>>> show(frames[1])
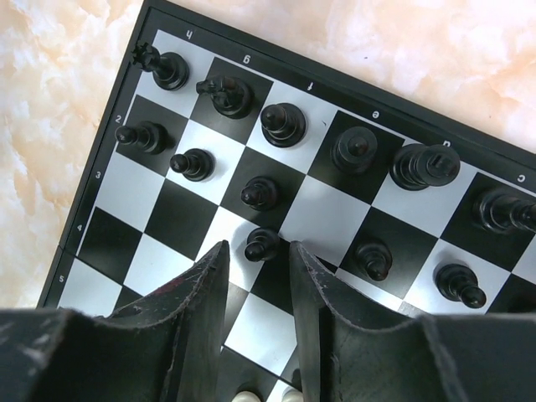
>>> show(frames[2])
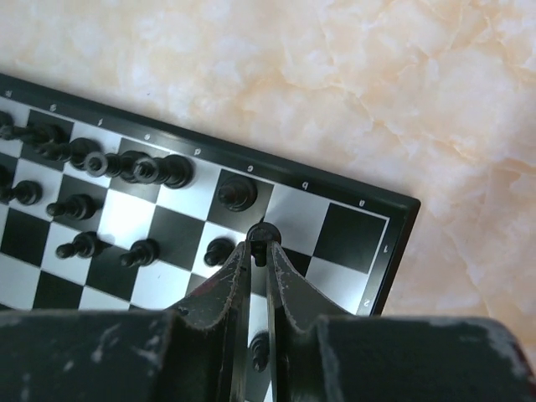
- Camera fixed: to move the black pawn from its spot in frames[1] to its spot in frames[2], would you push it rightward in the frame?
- no
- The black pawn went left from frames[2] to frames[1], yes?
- no
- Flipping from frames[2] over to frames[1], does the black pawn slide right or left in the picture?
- right
